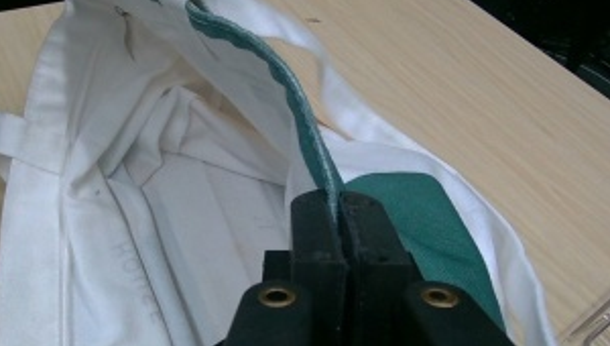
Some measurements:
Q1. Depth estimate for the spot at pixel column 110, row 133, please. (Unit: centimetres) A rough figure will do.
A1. About 27 centimetres.

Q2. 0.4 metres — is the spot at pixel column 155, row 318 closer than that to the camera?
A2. Yep.

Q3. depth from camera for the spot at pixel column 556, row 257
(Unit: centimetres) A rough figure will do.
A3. About 31 centimetres.

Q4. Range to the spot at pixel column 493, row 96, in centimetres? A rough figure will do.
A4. About 43 centimetres.

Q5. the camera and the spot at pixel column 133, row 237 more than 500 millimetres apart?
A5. Nope.

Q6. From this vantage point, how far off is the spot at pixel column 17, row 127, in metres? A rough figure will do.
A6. About 0.24 metres.

